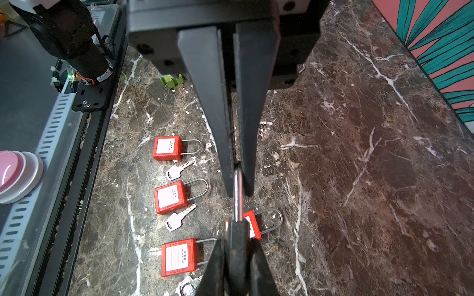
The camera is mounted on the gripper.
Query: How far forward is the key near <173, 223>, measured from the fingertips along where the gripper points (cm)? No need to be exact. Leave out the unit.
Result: 13
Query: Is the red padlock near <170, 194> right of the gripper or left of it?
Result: left
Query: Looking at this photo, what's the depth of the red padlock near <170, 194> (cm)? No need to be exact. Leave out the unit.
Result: 27
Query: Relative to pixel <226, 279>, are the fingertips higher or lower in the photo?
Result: higher
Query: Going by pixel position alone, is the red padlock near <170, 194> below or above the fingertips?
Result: above
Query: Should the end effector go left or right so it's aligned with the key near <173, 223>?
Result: left
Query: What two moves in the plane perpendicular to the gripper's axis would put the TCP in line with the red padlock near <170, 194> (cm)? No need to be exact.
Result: left 10; down 9
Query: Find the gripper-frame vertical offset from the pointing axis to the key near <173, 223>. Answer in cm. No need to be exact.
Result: down 13
